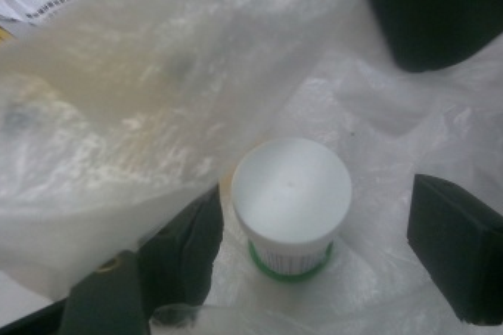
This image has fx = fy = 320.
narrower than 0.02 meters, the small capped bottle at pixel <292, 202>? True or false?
False
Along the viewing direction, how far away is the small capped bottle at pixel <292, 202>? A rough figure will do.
Around 11 centimeters
